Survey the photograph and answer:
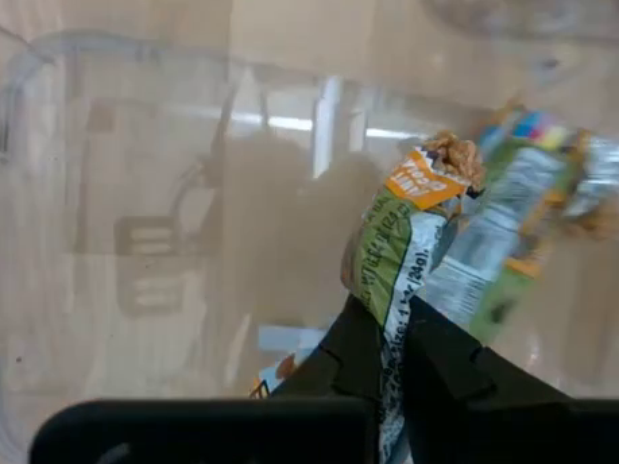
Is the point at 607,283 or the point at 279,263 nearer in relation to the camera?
the point at 279,263

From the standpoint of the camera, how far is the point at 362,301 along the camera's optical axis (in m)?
0.09

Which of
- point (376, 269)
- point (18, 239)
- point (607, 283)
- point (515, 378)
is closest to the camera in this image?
point (515, 378)

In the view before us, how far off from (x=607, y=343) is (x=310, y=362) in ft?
0.56

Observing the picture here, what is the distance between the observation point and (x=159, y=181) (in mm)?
144

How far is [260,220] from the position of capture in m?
0.15

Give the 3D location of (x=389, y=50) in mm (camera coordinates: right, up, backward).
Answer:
(28, 63, -150)

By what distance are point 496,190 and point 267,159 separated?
76 millimetres

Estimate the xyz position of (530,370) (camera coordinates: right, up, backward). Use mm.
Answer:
(92, -57, -173)

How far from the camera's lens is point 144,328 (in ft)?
0.49

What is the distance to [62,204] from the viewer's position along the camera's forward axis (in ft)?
0.46

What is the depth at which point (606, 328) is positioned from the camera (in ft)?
0.58

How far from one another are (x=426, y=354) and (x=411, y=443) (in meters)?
0.02

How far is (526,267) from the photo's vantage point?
142 millimetres

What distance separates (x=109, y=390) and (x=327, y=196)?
97 mm

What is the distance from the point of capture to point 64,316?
0.14 m

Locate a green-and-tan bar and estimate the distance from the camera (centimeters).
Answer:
(395, 265), 8.6 centimeters

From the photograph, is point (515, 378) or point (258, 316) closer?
point (515, 378)
